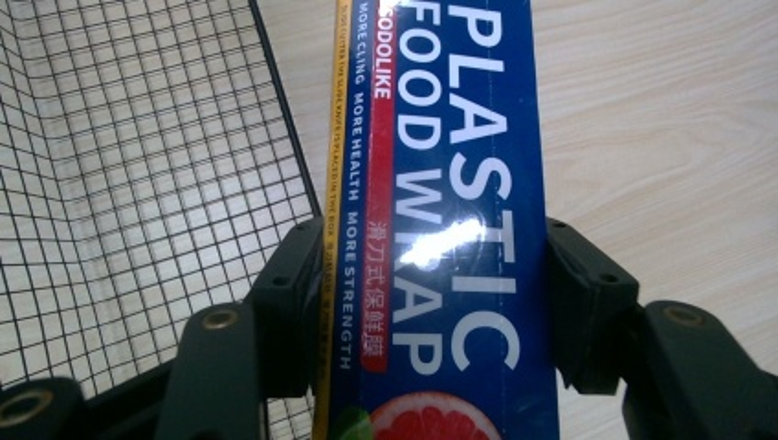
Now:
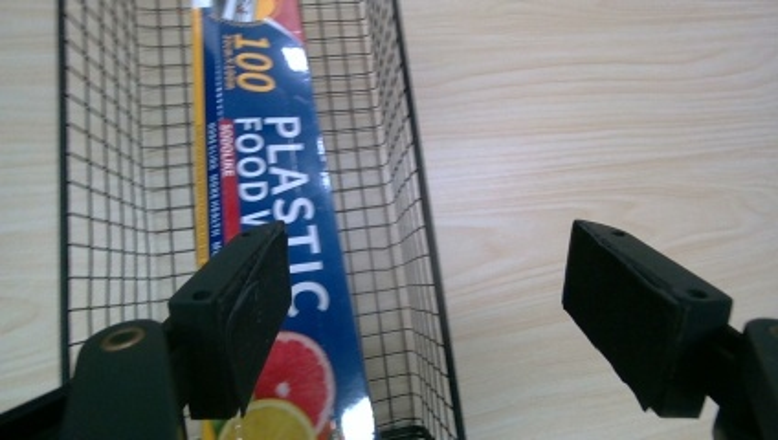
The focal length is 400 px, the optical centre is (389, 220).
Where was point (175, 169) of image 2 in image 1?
[103, 216]
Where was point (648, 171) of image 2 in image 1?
[584, 122]
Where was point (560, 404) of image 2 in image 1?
hidden
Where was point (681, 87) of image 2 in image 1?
[613, 22]
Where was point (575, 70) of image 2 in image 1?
hidden
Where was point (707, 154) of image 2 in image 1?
[647, 91]
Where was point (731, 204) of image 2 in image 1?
[677, 139]
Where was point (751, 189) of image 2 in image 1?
[698, 119]
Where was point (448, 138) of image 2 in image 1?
hidden
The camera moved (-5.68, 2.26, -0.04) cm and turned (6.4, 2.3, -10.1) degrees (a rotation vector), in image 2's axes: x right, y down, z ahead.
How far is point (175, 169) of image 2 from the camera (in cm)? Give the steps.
Same point in image 1: (103, 216)
Lens distortion: small
Without the rotation = (103, 216) rotated by (-6.4, -2.3, 10.1) degrees = (80, 208)
Disparity in x = 80 - 175 = -95 px
Pixels from centre = 80 - 389 = -309 px
Depth = (focal length * move right - pixels from centre * move ahead) / disparity = (400 * (-5.68) - (-309) * (-0.04)) / (-95) = (-2272 - 12.36) / (-95) = -2284.36 / (-95) = 24.0 cm
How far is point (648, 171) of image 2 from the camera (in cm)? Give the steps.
Same point in image 1: (584, 122)
Lens distortion: small
Without the rotation = (584, 122) rotated by (-6.4, -2.3, 10.1) degrees = (571, 202)
Disparity in x = 571 - 648 = -77 px
Pixels from centre = 571 - 389 = 182 px
Depth = (focal length * move right - pixels from centre * move ahead) / disparity = (400 * (-5.68) - 182 * (-0.04)) / (-77) = (-2272 - (-7.28)) / (-77) = -2264.72 / (-77) = 29.4 cm
